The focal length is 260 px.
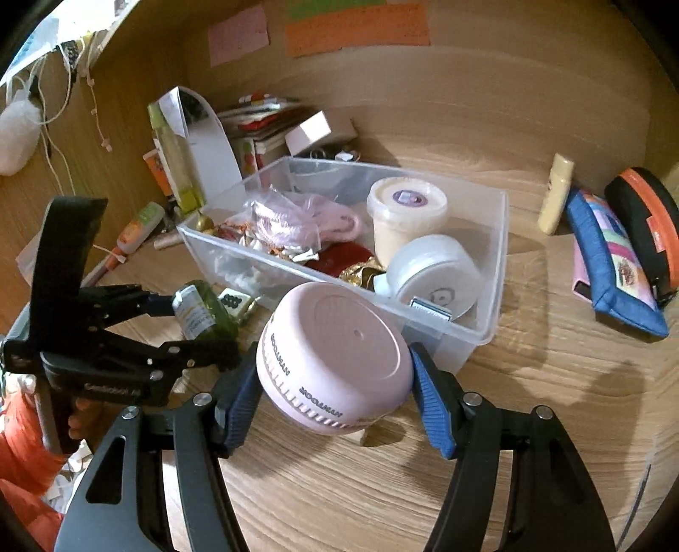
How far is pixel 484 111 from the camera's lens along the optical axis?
9.06 inches

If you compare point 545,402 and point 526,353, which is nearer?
point 545,402

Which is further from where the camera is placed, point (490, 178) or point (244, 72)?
point (244, 72)

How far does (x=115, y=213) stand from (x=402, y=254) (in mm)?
483

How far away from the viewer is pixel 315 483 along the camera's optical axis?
121 mm

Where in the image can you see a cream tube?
[556,193]

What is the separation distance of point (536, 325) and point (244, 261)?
0.238 metres

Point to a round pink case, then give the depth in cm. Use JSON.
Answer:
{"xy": [335, 361], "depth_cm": 8.0}

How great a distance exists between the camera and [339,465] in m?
0.128

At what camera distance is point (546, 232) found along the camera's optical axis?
9.65 inches

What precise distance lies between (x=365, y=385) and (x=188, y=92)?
1.097 ft

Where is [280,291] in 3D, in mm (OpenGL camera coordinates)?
(-39, -7, -183)

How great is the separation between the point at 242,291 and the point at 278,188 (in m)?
0.142

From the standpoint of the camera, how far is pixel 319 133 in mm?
287

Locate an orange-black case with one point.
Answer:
(645,221)

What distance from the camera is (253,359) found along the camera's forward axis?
0.096 m

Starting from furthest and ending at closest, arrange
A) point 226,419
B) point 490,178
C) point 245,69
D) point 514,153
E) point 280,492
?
1. point 245,69
2. point 490,178
3. point 514,153
4. point 280,492
5. point 226,419

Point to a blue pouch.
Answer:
(611, 267)

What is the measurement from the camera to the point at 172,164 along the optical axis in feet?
1.069

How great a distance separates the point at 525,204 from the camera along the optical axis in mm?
279

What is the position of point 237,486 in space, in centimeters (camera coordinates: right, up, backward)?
(-6.3, -13.1, -12.0)

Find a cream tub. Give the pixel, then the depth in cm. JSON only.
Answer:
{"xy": [405, 212], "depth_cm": 18.7}

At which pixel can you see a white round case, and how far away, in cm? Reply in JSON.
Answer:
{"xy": [433, 271], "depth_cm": 14.9}
